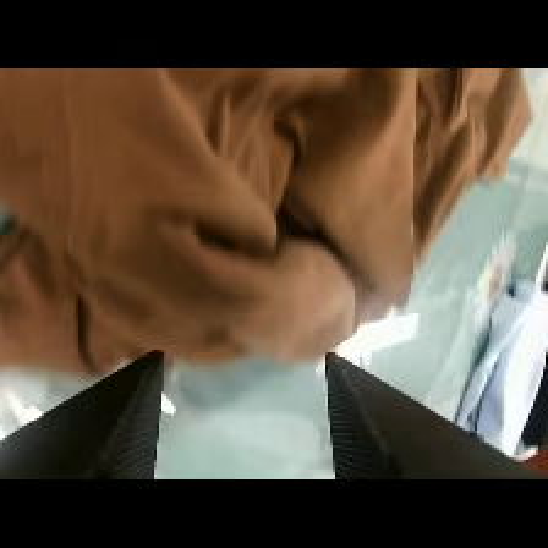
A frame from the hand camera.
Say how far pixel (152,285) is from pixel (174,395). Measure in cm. 6.7
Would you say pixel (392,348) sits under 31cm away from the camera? No.
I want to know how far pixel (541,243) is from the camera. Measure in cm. 75.0
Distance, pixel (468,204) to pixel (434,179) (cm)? 8.8
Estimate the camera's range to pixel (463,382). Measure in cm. 67.1
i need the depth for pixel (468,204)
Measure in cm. 52.9
